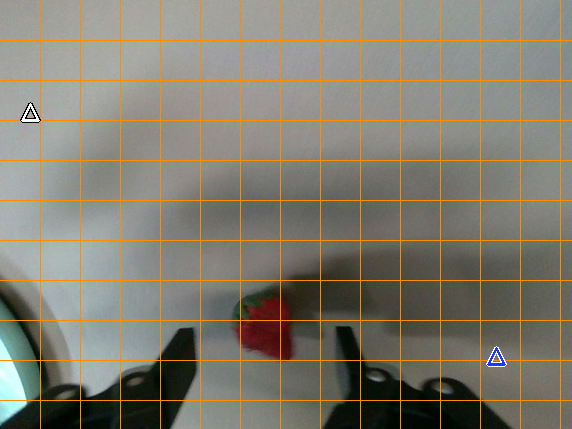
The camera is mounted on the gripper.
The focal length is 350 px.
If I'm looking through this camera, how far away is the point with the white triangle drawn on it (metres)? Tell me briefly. I'd estimate 0.246m.
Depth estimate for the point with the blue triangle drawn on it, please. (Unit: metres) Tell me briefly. It's about 0.151m away.
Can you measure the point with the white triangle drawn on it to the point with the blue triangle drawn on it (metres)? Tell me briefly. roughly 0.323m
